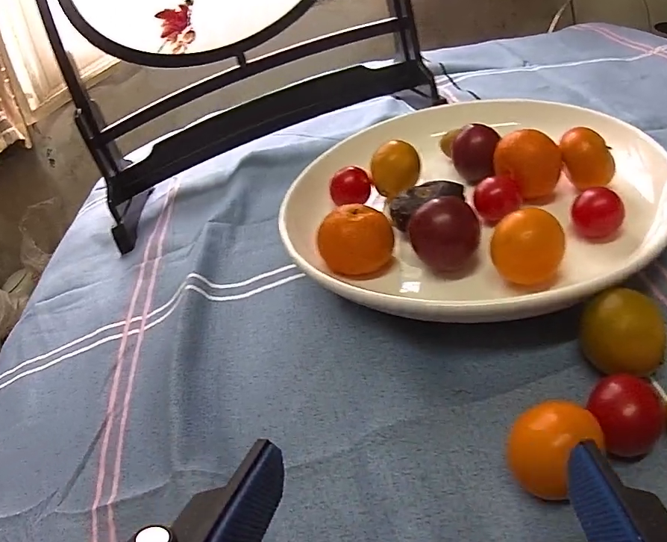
Query: Quick one: depth of the surface at (x=59, y=443), in inches? Leave out the unit.
Result: 9.3
Query: Can you tell how far the surface at (x=521, y=508) is from the camera, in inches? Leave out the unit.
Result: 5.4
Query: Which is the more distant of the surface at (x=609, y=10) and the surface at (x=401, y=385)?
Result: surface at (x=609, y=10)
Query: Check: the surface at (x=474, y=395) nearer than 3in to camera? True or false?
Result: False
Query: Estimate how far from the lens the surface at (x=171, y=435) is. I need it in inches. Leave out the unit.
Result: 8.1
Query: How far apart, point to point, are the surface at (x=609, y=10) and the surface at (x=59, y=443), in inches? Leave out the unit.
Result: 58.2
Query: Judging from the image, how far is the surface at (x=497, y=65) from the surface at (x=474, y=395), in inches? Leave out the unit.
Result: 20.4
